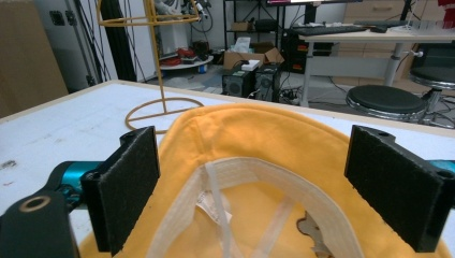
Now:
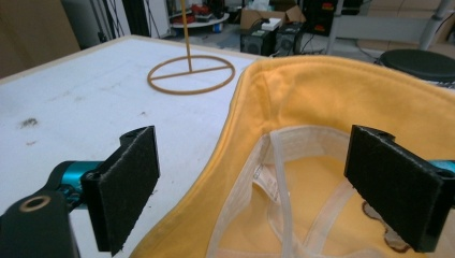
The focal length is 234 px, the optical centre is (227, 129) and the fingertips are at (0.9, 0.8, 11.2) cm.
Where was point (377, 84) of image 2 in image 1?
[285, 123]
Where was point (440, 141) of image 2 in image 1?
[331, 164]
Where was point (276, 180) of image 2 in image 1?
[215, 203]
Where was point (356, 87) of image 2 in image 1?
[271, 126]
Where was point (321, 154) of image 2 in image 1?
[255, 180]
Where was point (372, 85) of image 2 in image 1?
[282, 124]
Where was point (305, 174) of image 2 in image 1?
[246, 199]
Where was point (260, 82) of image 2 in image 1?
[193, 124]
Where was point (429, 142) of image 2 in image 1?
[324, 165]
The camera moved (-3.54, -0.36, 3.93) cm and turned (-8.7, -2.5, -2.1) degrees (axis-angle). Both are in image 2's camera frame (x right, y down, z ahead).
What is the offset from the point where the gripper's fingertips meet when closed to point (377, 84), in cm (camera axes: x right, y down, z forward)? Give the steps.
In image 1: (285, 123)
Lens distortion: small
With the camera's turn undone = (285, 123) rotated by (8.7, 2.5, 2.1) degrees = (298, 89)
Disparity in x = 298 - 377 = -79 px
Pixels from centre = 298 - 227 = 71 px
Depth = (focal length * move right - pixels from centre * move ahead) / disparity = (234 * (-3.54) - 71 * 3.93) / (-79) = (-828.36 - 279.03) / (-79) = -1107.39 / (-79) = 14.0 cm
Right of the camera = (x - centre x) * depth / focal length = (377 - 227) * 14.0 / 234 = 9.0 cm
Down from the camera = (y - centre y) * depth / focal length = (84 - 129) * 14.0 / 234 = -2.7 cm
Offset = (right, down, depth) - fingertips = (9.0, -2.7, 14.0) - (0.9, 0.8, 11.2) = (8.1, -3.5, 2.8) cm
Between the fingers? no
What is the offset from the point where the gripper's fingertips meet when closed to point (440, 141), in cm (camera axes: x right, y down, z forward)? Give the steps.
In image 1: (331, 164)
Lens distortion: small
With the camera's turn undone = (331, 164) rotated by (8.7, 2.5, 2.1) degrees = (341, 133)
Disparity in x = 341 - 440 = -99 px
Pixels from centre = 341 - 227 = 114 px
Depth = (focal length * move right - pixels from centre * move ahead) / disparity = (234 * (-3.54) - 114 * 3.93) / (-99) = (-828.36 - 448.02) / (-99) = -1276.38 / (-99) = 12.9 cm
Right of the camera ≈ 11.9 cm
Down from the camera ≈ 0.7 cm
Offset = (right, down, depth) - fingertips = (11.9, 0.7, 12.9) - (0.9, 0.8, 11.2) = (11.0, -0.1, 1.7) cm
Between the fingers? no
